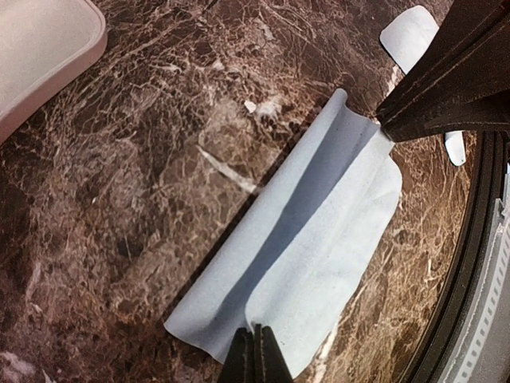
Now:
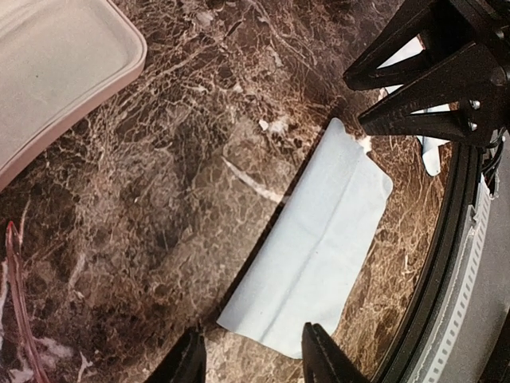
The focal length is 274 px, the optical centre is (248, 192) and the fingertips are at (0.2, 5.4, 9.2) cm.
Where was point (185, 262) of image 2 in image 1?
[152, 275]
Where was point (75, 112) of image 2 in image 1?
[24, 103]
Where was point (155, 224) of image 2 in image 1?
[116, 229]
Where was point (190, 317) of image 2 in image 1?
[160, 338]
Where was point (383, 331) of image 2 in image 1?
[401, 348]
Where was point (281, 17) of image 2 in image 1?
out of view
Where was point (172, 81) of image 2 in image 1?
[139, 62]
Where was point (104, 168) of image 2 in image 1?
[60, 165]
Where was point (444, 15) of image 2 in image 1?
out of view
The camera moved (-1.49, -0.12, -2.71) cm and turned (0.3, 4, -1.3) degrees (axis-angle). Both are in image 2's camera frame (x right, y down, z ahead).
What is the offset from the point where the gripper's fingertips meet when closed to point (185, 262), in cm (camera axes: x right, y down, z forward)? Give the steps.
Match in image 1: (152, 275)
Lens distortion: small
Corrected for the turn = (152, 275) rotated by (-0.3, -4, 1.3) degrees = (128, 276)
Shift in x = 128 - 185 = -57 px
Pixels from centre = 128 - 248 = -120 px
Depth = (focal length · move right - pixels from centre · move ahead) / shift = (274 · (-1.49) - (-120) · (-2.71)) / (-57) = (-408.26 - 325.2) / (-57) = -733.46 / (-57) = 12.9 cm
Right of the camera ≈ -3.1 cm
Down from the camera ≈ 3.4 cm
Offset = (right, down, depth) - fingertips = (-3.1, 3.4, 12.9) - (0.2, 5.4, 9.2) = (-3.3, -2.0, 3.7) cm
Would closing now pinch that exact spot? no
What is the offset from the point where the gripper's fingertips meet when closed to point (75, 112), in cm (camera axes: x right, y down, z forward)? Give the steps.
Match in image 1: (24, 103)
Lens distortion: too large to triangulate
Estimated depth ≈ 9.7 cm
Right of the camera ≈ -7.3 cm
Down from the camera ≈ -3.4 cm
Offset = (right, down, depth) - fingertips = (-7.3, -3.4, 9.7) - (0.2, 5.4, 9.2) = (-7.5, -8.8, 0.5) cm
Would closing now pinch that exact spot? no
